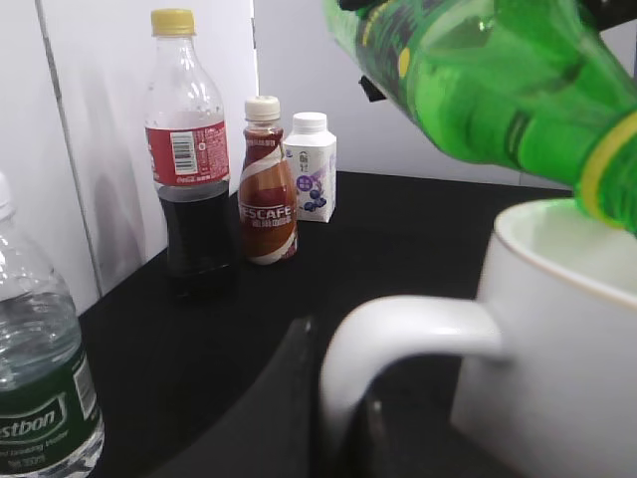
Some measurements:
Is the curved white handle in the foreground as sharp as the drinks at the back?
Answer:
No, the handle up close looks blurrier than the drinks at the back.
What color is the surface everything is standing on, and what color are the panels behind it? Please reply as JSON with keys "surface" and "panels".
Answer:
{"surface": "black", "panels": "white"}
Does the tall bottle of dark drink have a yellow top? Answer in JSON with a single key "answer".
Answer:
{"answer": "yes"}
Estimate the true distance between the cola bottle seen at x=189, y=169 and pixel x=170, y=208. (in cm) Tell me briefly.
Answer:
From the cola bottle seen at x=189, y=169 to pixel x=170, y=208 it is 3.5 centimeters.
